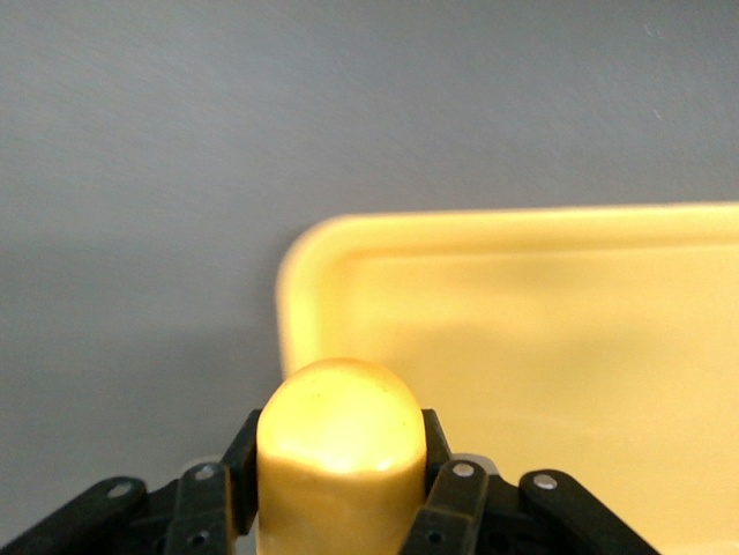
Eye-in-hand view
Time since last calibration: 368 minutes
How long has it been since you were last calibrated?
It has been 368 minutes since my last calibration.

The spot at (134, 343) — depth? Use millimeters. Roughly is fine.
Somewhere near 237 mm.

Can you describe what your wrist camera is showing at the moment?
A smooth yellow object with a rounded top is between the black jaws of my gripper. Behind it is a yellow tray with a rounded corner and a raised rim. The rest of the view is a plain grey surface.

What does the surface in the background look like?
It's a plain grey surface with a few faint marks.

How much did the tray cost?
I can't tell what the tray cost from a photo.

